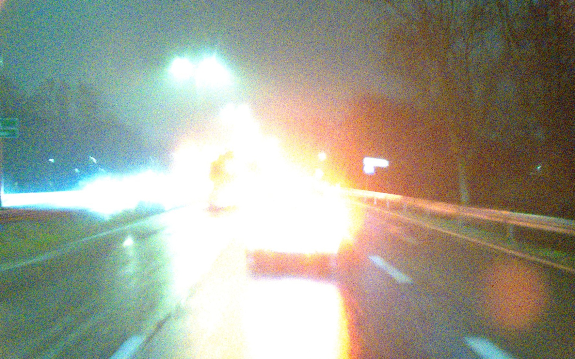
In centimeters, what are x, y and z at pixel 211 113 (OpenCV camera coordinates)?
(-615, -509, 4261)

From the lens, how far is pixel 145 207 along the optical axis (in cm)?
2405

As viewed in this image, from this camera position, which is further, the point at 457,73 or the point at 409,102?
the point at 409,102

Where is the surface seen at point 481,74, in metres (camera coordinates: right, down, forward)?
(6.34, -3.29, 17.23)

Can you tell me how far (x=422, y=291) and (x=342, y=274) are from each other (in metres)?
1.61

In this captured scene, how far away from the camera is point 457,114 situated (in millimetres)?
20854

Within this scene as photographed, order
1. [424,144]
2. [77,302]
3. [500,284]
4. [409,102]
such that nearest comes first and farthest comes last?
[77,302] → [500,284] → [409,102] → [424,144]

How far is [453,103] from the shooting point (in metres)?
20.8

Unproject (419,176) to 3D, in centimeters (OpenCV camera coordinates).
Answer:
(877, -21, 3509)

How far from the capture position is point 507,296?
24.1 feet

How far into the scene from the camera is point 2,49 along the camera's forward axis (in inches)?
490

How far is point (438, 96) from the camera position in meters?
20.5

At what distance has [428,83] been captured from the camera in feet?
57.6

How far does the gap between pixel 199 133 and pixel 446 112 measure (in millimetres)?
25723

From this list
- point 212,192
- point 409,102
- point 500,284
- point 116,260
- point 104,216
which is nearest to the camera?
point 500,284

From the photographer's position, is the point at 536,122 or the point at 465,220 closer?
the point at 465,220

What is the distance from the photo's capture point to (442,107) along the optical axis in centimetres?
2032

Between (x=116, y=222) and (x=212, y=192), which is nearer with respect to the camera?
(x=116, y=222)

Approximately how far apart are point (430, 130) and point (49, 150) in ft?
121

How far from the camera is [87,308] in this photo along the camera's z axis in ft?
20.4

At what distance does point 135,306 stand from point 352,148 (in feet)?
113

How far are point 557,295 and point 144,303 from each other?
5643 mm

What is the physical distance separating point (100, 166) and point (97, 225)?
4877 cm
